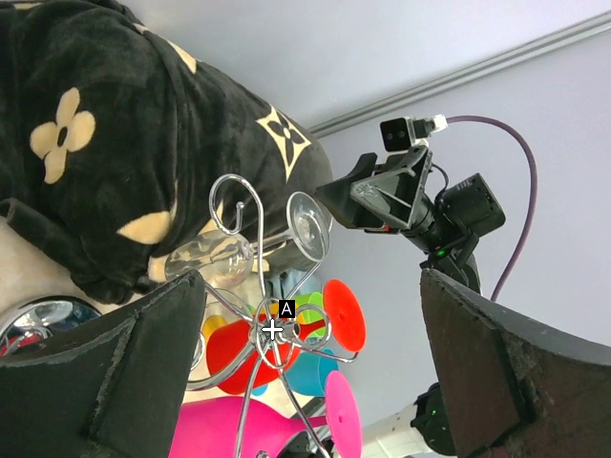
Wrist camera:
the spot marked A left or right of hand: Left
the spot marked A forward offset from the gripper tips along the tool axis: 4.6 cm
